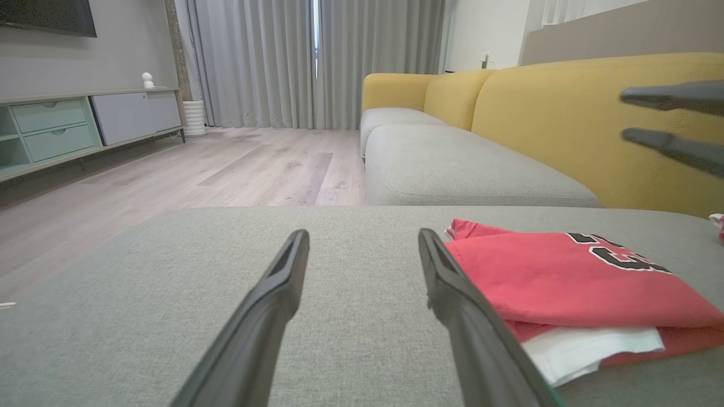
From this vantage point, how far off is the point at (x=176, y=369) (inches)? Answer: 7.5 in
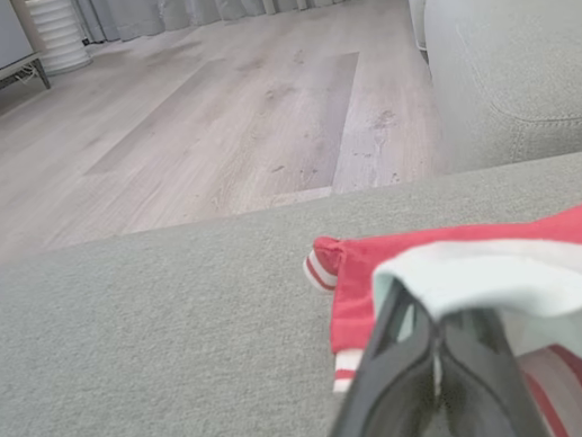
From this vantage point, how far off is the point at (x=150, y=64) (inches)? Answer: 112.6 in
